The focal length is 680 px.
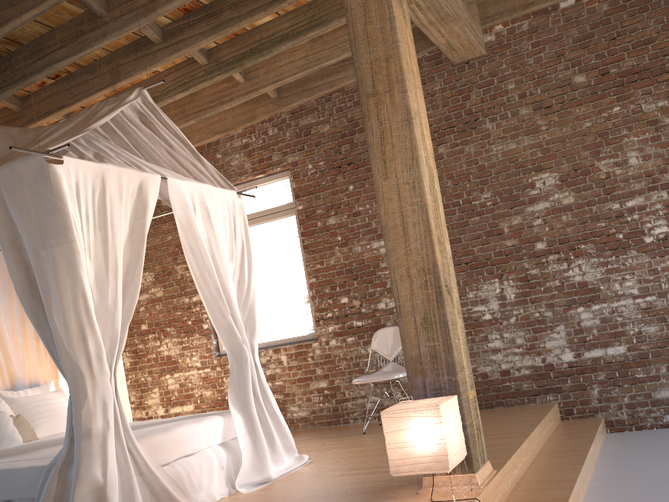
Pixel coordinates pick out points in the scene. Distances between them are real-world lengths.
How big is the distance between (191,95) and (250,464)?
386 centimetres

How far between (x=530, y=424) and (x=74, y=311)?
10.8 ft

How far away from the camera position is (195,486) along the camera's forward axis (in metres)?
4.11

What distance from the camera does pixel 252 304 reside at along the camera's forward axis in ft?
16.3

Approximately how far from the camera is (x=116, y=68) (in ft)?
18.6

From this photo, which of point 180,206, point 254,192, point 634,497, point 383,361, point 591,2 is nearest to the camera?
point 634,497

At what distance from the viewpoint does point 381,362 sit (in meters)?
6.30

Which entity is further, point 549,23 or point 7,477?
point 549,23

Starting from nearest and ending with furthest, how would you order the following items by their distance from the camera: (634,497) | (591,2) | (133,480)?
(133,480) → (634,497) → (591,2)

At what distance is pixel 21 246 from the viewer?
3755mm

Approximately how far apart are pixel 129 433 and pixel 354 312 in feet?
10.8

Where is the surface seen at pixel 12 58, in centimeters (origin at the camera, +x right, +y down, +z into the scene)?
(-248, -147, 538)

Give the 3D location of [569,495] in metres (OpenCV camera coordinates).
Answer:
(1.27, 1.32, 3.54)

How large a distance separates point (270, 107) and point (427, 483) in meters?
4.62

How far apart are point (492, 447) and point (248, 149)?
424cm

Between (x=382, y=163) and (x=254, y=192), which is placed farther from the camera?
(x=254, y=192)

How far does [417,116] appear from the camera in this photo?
375 centimetres

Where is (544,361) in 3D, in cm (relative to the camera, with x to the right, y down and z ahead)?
(184, 97, 583)

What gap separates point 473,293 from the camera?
20.1 feet

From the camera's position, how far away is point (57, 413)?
5550 mm

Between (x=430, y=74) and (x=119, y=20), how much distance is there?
2.84 metres

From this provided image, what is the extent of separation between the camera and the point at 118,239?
3.88 meters

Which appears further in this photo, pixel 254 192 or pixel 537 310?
pixel 254 192
